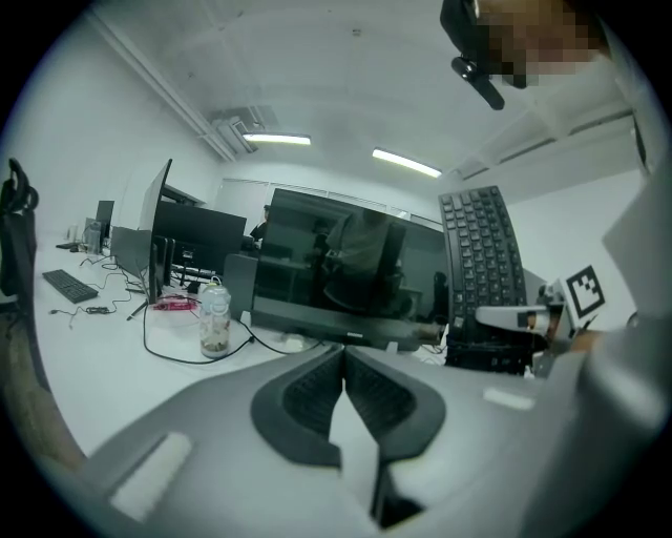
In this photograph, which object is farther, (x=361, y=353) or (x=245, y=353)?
(x=245, y=353)

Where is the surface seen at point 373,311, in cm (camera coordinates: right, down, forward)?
(9.4, 11.9, 42.8)

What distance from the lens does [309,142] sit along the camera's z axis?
214.2 centimetres

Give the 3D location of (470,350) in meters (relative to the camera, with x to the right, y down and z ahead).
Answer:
(0.184, 0.115, 0.170)

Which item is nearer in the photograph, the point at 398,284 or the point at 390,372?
the point at 390,372

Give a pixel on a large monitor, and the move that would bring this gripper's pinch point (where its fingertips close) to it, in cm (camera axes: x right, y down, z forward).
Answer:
(347, 278), offset (1.2, -2.6, 30.6)

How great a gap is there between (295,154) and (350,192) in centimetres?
144.2

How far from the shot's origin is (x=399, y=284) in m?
0.43

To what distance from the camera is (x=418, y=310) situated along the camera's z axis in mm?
438

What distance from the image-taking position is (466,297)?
0.20 m

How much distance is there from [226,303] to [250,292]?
0.21 meters

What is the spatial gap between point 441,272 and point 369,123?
9.710 feet

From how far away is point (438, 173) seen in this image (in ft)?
7.22

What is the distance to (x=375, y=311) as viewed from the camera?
428mm

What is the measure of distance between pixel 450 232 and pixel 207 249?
1.14m

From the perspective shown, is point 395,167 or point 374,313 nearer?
point 374,313

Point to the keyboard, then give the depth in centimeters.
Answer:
(480,274), 20.0 centimeters

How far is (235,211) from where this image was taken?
2838mm

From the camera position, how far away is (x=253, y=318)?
0.52 metres
